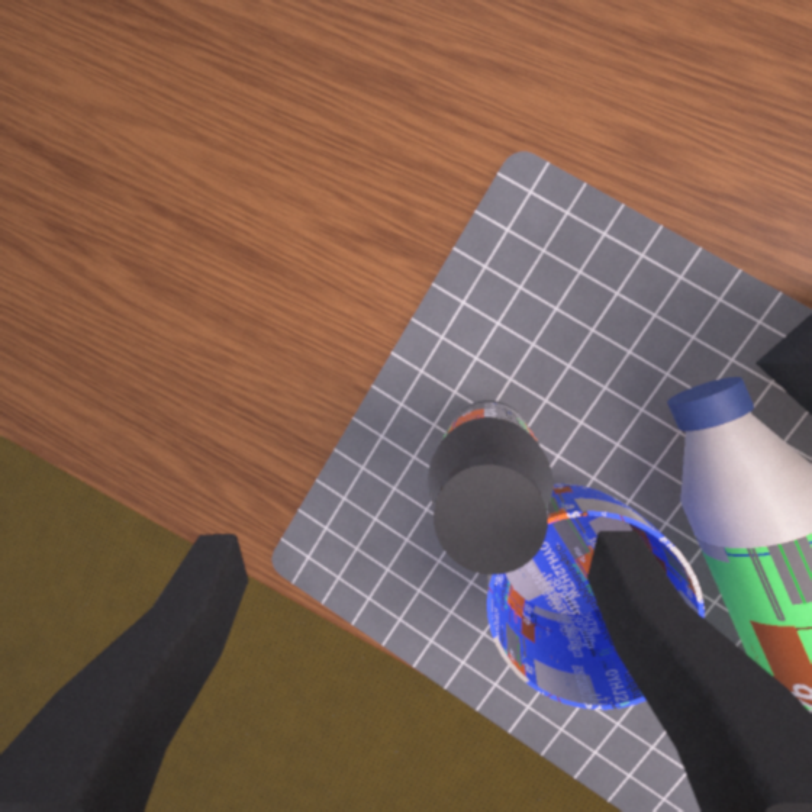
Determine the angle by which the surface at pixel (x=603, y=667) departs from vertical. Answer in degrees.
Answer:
2 deg
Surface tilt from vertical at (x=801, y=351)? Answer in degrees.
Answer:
0 deg
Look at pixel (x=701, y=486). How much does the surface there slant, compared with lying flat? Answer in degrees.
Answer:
66 deg
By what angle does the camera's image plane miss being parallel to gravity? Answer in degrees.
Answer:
79 deg
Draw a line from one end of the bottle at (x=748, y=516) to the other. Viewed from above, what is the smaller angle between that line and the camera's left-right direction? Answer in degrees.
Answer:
65 deg
